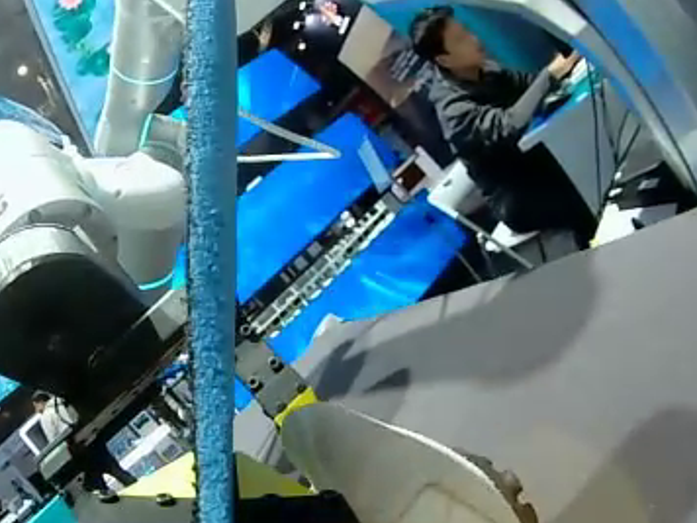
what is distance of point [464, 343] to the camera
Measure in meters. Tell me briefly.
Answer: Maybe 0.37m.
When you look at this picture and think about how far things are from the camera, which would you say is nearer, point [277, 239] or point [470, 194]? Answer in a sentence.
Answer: Point [470, 194] is in front.
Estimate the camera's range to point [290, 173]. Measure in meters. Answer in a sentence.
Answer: It's 2.56m away.
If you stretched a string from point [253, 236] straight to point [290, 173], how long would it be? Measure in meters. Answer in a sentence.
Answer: They're about 0.48m apart.
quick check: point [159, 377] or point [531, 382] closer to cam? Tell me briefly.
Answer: Point [159, 377], I think.
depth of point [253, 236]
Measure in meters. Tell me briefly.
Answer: 2.41m or so.
